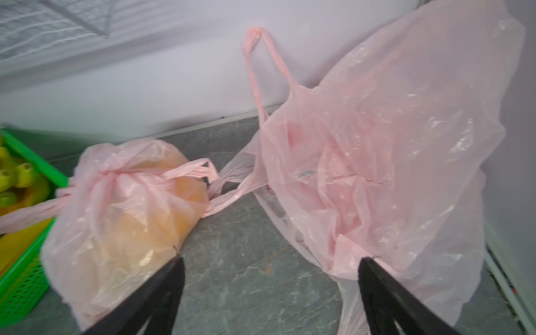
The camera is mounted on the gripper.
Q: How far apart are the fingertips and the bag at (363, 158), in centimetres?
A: 23.2 centimetres.
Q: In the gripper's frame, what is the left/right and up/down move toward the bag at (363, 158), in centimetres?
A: 13.5 centimetres right, 2.9 centimetres down.
